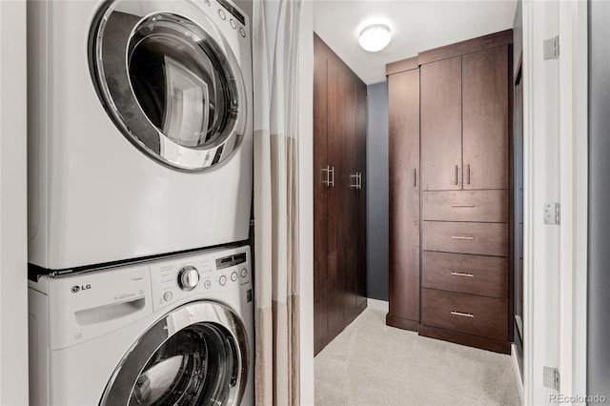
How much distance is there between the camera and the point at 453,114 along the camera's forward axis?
2.42 metres

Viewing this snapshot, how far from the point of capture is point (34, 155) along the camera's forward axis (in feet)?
2.20

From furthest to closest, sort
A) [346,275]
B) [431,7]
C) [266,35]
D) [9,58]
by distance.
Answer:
1. [346,275]
2. [431,7]
3. [266,35]
4. [9,58]

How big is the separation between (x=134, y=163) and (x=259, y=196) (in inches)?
17.0

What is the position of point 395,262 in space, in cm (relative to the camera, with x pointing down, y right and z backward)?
(53, 80, -272)

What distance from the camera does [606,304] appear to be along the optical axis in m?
0.90

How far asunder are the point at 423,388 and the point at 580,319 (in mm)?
1016

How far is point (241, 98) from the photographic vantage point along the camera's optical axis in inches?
43.7

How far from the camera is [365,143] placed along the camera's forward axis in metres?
3.14

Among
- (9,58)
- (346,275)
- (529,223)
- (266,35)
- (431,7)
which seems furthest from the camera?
(346,275)

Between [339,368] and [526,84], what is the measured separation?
6.31 feet

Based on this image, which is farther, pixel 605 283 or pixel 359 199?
pixel 359 199

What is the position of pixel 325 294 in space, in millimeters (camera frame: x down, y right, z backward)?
(702, 158, -2361)

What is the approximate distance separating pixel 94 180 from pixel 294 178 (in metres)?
0.68

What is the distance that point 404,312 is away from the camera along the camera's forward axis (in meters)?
2.64

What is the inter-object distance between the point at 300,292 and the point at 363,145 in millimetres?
2132

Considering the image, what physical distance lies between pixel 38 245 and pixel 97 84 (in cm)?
38

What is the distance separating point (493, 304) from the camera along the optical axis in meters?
2.27

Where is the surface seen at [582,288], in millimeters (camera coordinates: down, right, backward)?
(302, 984, -1085)

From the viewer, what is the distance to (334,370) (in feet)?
6.57

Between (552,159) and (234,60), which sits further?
(552,159)

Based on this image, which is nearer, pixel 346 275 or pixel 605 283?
pixel 605 283

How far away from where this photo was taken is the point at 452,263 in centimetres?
243
